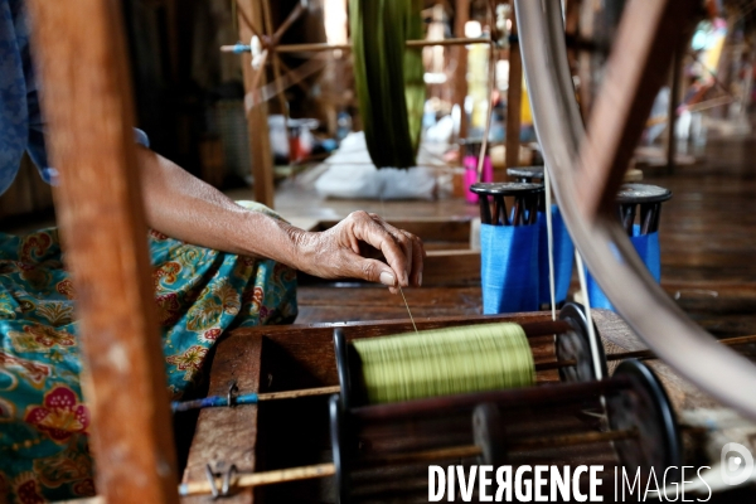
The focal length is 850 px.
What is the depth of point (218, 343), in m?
1.109
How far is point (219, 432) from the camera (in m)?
0.912
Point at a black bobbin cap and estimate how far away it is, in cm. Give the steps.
Pixel: (643, 194)
Opposite edges: (618, 194), (670, 193)
Size in pixels = √((670 - 618)² + (194 - 193)²) = 52 px
True size ≈ 8.0 cm
Depth = focal length · true size / size in pixels = 850 · 8.0 / 52 = 130.8 cm
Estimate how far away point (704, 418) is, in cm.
93.1
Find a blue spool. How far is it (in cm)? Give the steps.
Pixel: (509, 247)
Opposite edges: (508, 183), (509, 311)
Size in pixels = √((509 - 508)² + (311 - 183)²) = 128 px
True size ≈ 20.6 cm
Depth = focal length · true size / size in pixels = 850 · 20.6 / 128 = 136.8 cm
